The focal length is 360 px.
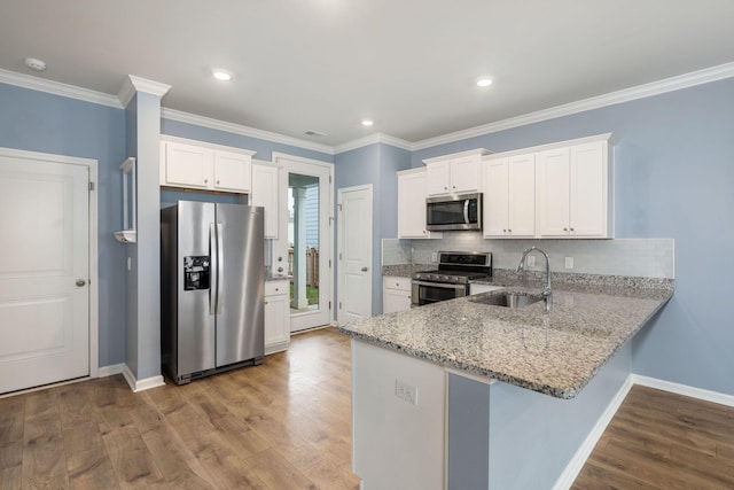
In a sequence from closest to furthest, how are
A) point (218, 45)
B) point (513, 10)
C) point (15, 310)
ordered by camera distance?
point (513, 10) < point (218, 45) < point (15, 310)

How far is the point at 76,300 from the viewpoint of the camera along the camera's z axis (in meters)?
3.35

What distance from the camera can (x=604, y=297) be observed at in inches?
106

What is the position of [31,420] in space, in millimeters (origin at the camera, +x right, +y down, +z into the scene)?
(-2404, 1257, 2611)

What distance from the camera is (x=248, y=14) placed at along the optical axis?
7.34 ft

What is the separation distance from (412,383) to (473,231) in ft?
10.4

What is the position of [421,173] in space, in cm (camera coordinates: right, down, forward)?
(69, -90, 464)

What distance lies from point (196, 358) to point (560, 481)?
2933 millimetres

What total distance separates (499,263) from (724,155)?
2.07m

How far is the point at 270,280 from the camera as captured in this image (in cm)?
416

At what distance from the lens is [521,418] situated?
4.66 ft

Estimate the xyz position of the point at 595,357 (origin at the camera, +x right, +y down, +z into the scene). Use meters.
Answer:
(0.82, 0.40, 1.30)

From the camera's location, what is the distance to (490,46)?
8.45 ft

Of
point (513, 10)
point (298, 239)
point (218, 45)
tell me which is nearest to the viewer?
point (513, 10)

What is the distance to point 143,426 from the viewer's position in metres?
2.53

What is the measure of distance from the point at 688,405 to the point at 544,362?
2.70 m

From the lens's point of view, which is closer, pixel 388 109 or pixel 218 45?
pixel 218 45

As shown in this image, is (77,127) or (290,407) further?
(77,127)

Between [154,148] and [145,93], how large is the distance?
0.47 metres

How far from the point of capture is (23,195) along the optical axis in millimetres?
3111

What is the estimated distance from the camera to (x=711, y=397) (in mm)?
2949

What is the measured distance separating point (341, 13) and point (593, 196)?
2.62 m
